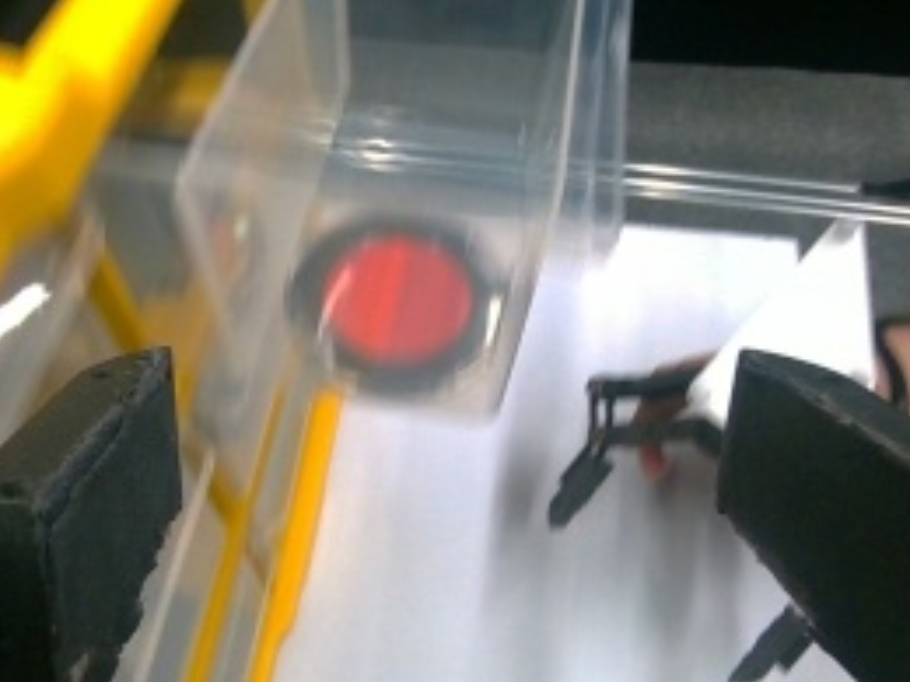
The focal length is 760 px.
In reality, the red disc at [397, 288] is 0.04m wide.
